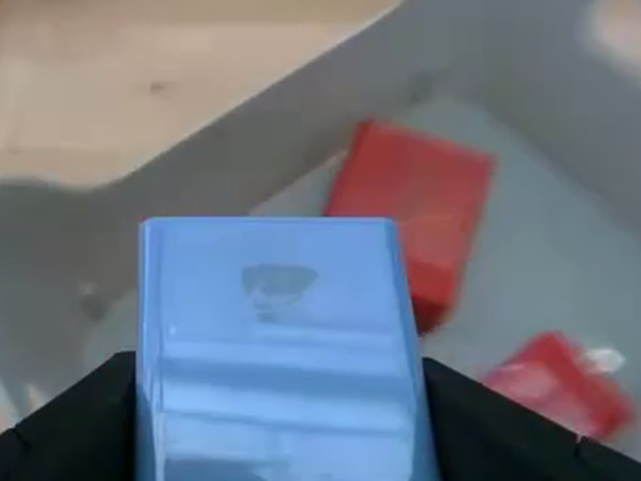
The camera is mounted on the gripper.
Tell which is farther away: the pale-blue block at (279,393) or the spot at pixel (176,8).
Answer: That's the spot at pixel (176,8).
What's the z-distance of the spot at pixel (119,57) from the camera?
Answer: Estimated at 0.254 m.
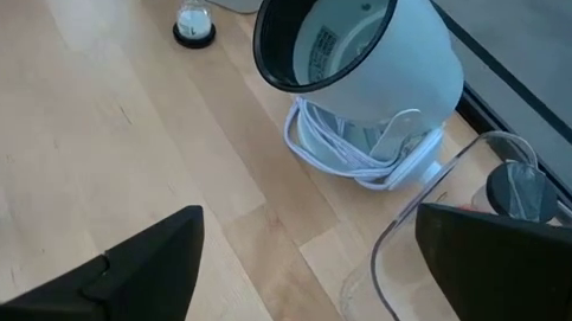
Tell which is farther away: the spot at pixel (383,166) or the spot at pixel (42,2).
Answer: That's the spot at pixel (42,2).
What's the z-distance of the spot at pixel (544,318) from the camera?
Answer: Estimated at 0.065 m.
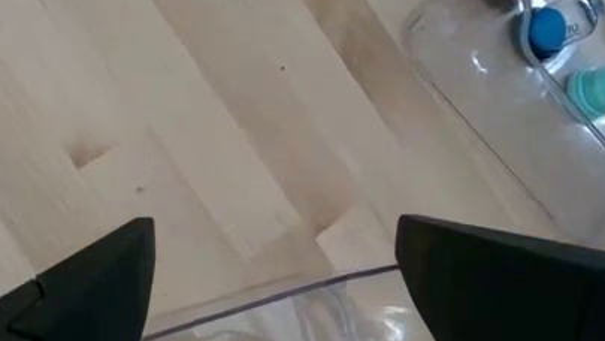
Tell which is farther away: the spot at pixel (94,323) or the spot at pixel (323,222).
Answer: That's the spot at pixel (323,222).
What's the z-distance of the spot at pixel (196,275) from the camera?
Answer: Estimated at 0.274 m.
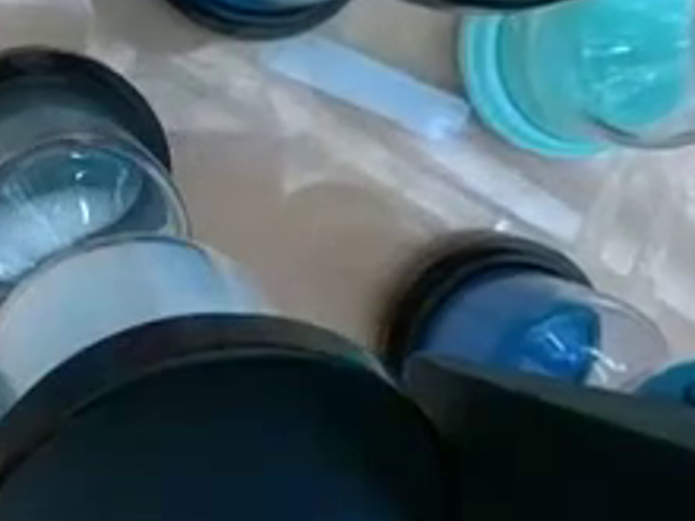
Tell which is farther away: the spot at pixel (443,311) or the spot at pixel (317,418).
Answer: That's the spot at pixel (443,311).
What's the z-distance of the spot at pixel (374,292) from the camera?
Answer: Estimated at 0.217 m.
